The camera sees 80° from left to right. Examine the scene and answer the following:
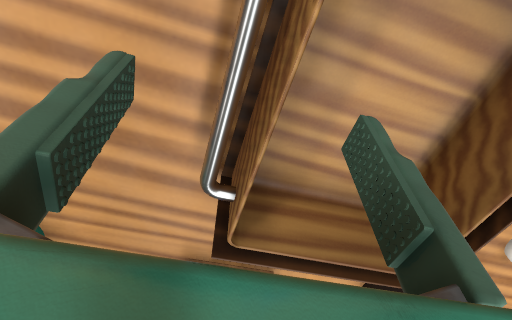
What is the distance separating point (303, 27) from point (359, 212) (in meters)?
0.206

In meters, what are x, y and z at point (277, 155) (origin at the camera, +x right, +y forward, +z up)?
(0.018, 0.260, 0.004)

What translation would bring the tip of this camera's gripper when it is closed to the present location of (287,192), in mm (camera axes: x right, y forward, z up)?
(32, 138, -55)

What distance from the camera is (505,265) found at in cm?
38.7

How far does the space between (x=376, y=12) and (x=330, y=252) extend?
0.572 ft

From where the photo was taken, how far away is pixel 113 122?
0.116 metres

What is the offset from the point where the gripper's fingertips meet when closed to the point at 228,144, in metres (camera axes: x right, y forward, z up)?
(-0.021, 0.121, -0.011)

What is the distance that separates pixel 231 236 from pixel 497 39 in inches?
8.75

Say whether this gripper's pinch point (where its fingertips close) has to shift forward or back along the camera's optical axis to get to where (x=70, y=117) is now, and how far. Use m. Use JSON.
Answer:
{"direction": "back", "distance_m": 0.058}

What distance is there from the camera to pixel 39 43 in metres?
0.211

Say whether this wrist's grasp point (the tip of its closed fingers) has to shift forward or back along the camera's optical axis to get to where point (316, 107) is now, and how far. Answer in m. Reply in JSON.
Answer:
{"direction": "forward", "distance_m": 0.087}

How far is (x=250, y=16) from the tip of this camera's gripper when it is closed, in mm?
44

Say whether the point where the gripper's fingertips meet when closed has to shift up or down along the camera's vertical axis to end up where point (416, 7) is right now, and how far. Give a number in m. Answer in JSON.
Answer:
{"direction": "up", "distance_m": 0.070}

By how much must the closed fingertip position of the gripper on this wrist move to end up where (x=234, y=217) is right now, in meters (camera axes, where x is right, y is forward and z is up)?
(-0.011, 0.061, -0.064)

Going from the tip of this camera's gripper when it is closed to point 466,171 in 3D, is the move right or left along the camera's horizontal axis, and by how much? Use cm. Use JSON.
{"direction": "right", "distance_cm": 15.9}

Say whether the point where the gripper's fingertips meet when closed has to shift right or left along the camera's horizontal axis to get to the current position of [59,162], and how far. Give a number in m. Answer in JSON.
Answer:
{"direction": "left", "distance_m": 0.048}

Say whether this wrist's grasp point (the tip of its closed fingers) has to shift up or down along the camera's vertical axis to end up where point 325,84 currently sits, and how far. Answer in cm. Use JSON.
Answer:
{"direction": "up", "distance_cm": 3.0}

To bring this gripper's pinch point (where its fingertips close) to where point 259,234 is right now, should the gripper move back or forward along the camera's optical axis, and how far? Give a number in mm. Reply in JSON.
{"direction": "forward", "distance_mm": 91}

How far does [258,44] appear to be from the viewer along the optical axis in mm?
213

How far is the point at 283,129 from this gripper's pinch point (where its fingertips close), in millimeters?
102
